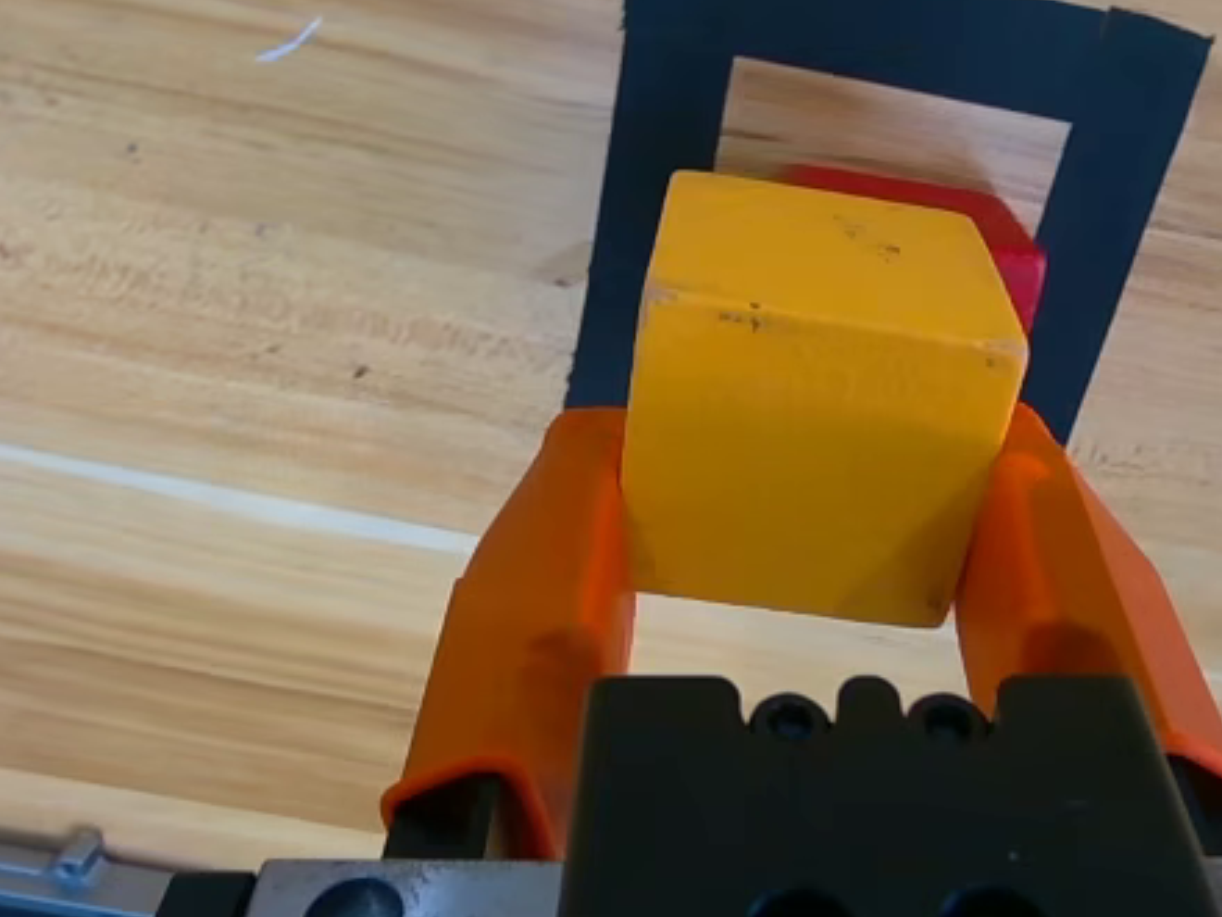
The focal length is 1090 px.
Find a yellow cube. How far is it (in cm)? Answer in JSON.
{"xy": [834, 348], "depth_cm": 11.3}
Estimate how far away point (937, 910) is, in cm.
6.2
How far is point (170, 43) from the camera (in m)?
0.195
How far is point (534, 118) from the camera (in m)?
0.199
